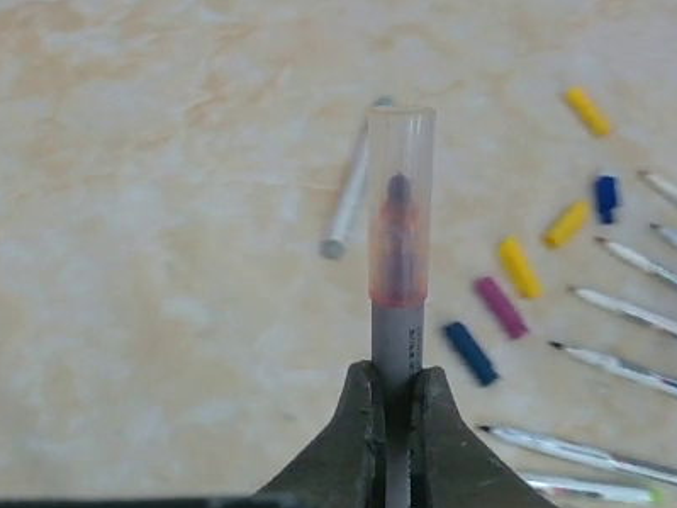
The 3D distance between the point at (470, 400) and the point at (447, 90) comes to 0.220 m.
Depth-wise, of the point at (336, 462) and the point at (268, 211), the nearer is the point at (336, 462).
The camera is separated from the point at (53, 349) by 0.336 m.
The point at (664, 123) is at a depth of 0.500 m.
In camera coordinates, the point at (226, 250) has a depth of 0.378 m.
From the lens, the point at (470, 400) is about 0.366 m away.
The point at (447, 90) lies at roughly 0.466 m from the camera.
